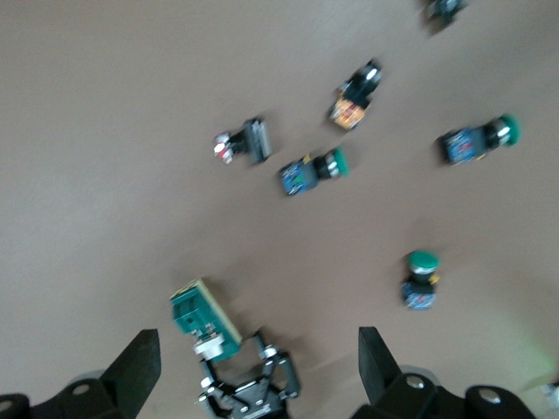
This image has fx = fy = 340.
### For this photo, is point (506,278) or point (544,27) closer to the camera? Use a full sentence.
Of point (506,278) and point (544,27), nearest the camera position is point (544,27).

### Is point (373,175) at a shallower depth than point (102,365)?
yep

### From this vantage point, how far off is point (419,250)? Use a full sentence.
Relative to the camera, point (419,250) sits at a depth of 46.4 cm.

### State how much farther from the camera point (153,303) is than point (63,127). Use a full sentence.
Subtracting the depth of point (63,127) from that of point (153,303) gives 8.2 cm.

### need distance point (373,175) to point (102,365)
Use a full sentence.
Point (373,175) and point (102,365) are 50.5 cm apart.

